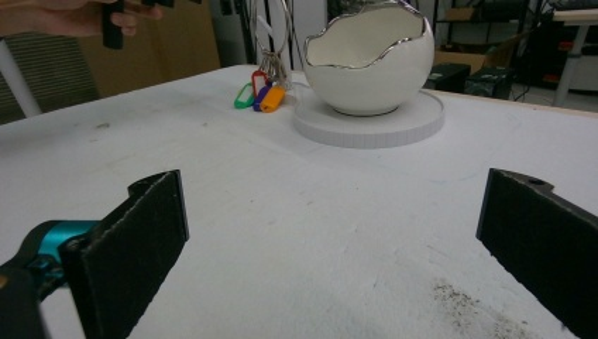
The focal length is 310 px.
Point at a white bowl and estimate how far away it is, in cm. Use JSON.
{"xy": [391, 31], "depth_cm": 33.5}
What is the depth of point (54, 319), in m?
0.156
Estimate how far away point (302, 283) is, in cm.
16.1
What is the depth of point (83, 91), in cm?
307.1
